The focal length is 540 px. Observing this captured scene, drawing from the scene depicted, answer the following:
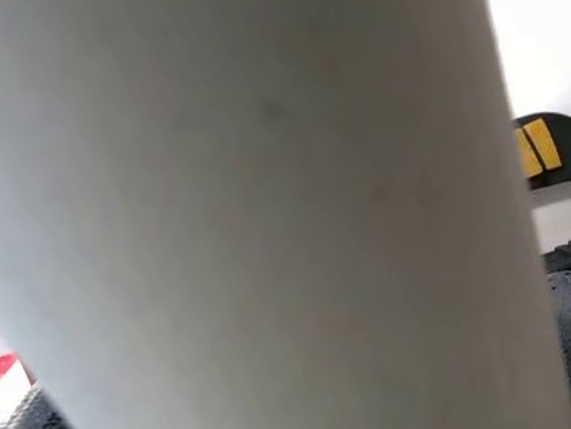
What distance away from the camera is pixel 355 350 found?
6.0 centimetres

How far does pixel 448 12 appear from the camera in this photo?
0.060 metres

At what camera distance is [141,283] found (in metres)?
0.055

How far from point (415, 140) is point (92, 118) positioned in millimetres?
36

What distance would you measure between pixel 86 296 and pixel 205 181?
0.063 ft

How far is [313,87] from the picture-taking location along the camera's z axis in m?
0.052

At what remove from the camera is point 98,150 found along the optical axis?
0.052 meters

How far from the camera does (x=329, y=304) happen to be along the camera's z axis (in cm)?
6.4

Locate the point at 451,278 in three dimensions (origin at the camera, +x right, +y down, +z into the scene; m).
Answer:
(0.021, 0.008, 0.067)

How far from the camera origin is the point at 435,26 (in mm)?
60

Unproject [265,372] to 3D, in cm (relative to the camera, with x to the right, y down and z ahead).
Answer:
(-0.2, 1.6, 5.6)

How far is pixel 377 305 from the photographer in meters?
0.065

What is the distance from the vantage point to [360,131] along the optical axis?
6.3 cm

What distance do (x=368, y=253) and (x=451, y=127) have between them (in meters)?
0.018

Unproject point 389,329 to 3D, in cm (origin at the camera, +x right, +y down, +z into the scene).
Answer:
(1.3, 1.4, 6.4)
